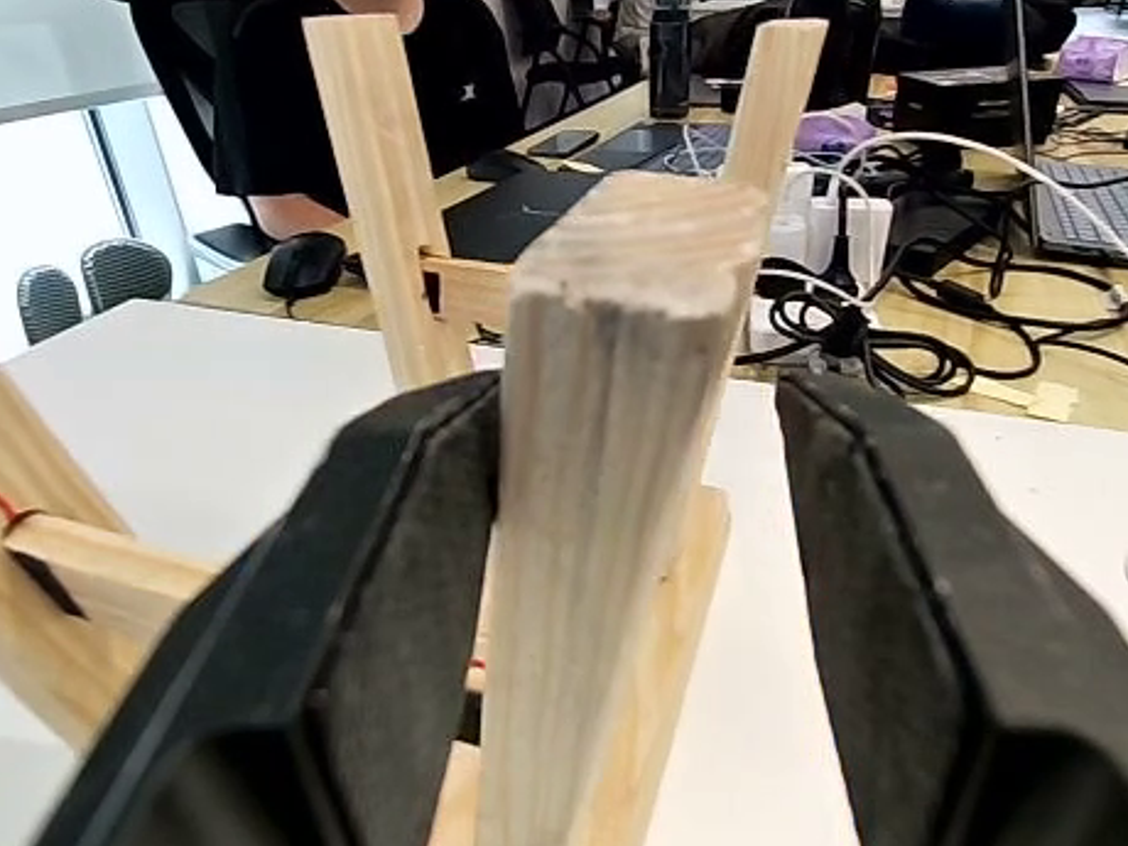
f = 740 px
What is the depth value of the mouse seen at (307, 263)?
25.7 in
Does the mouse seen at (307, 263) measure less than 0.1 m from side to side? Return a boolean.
true
